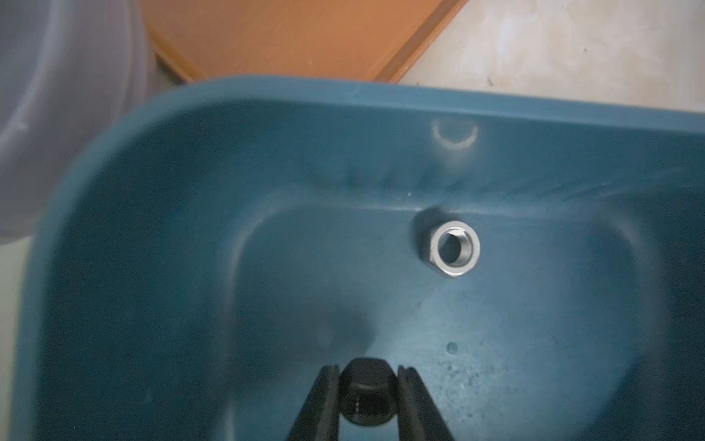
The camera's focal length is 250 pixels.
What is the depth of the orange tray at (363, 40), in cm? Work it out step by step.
Physical size ≈ 12.9 cm
Edges: (152, 41), (432, 41)
Size in pixels = 432 - 152 = 280 px
Depth = focal length · physical size / size in pixels = 250 · 12.9 / 280 = 11.5 cm
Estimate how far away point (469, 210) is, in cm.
12.2
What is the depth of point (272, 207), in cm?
11.1
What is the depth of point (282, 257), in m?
0.112
